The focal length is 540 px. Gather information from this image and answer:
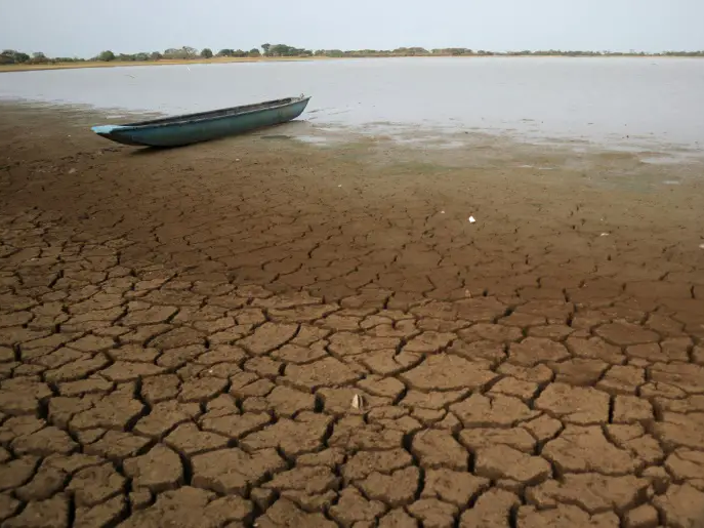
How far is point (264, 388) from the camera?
9.64ft

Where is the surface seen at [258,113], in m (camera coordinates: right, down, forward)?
(-2.35, -3.81, 13.74)

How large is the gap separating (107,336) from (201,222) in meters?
2.75

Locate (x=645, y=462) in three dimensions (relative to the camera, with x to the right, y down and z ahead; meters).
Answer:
(1.25, 0.84, 2.27)

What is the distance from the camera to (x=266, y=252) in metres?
5.14

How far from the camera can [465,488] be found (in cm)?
219

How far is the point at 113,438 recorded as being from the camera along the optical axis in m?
2.57

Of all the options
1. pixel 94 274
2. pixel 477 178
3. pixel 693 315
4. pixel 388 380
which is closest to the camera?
pixel 388 380

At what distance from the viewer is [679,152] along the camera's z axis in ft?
32.8

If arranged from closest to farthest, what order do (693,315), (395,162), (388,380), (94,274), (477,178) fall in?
(388,380), (693,315), (94,274), (477,178), (395,162)

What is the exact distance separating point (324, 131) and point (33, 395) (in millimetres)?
11673

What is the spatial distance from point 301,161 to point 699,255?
21.7 feet

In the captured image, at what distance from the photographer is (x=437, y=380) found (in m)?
2.95

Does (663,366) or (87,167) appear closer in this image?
(663,366)

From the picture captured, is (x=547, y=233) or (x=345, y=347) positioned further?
(x=547, y=233)

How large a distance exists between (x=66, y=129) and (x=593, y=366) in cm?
1505

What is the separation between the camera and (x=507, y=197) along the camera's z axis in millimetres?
6869

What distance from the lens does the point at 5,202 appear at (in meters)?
7.21

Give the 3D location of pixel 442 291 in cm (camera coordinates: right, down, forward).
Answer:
(70, 21, 415)

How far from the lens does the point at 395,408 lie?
2724 millimetres

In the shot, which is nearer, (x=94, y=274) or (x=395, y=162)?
(x=94, y=274)

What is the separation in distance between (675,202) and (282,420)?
19.3 feet

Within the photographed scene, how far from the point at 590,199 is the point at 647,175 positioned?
6.72 ft
